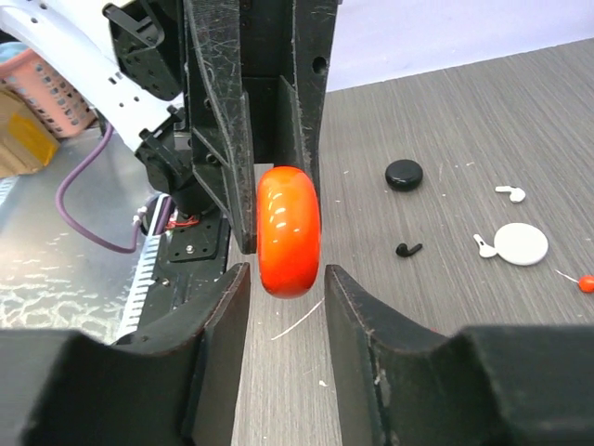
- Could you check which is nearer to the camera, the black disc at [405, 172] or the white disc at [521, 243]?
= white disc
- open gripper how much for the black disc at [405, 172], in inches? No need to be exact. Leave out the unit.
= 2
